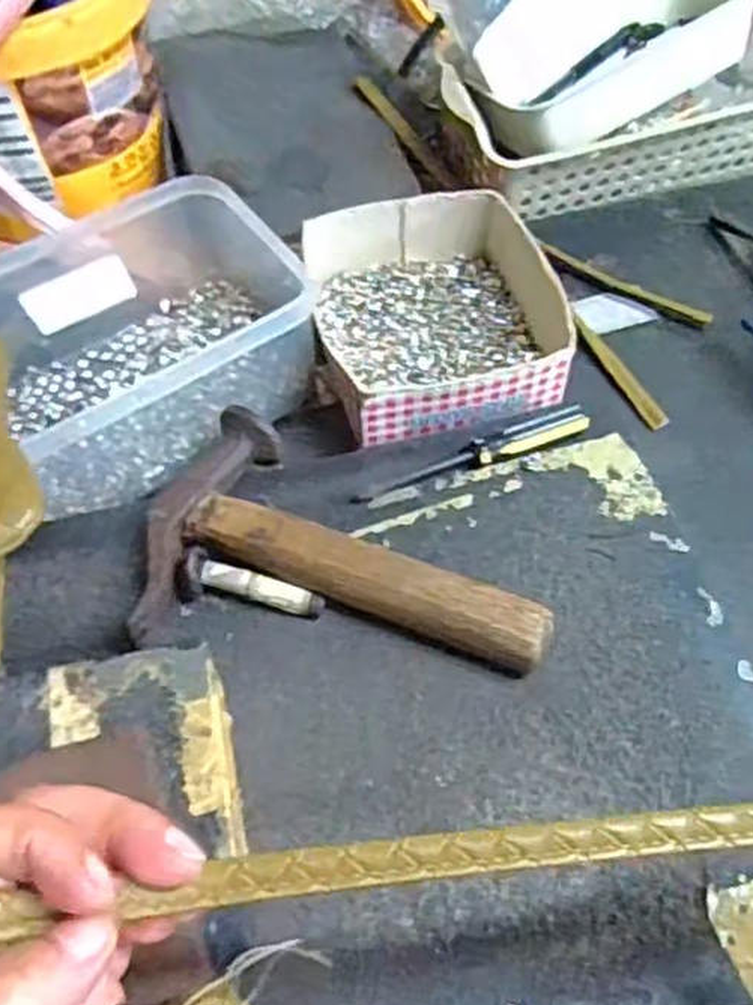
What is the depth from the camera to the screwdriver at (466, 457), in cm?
47.5
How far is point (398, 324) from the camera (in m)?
0.49
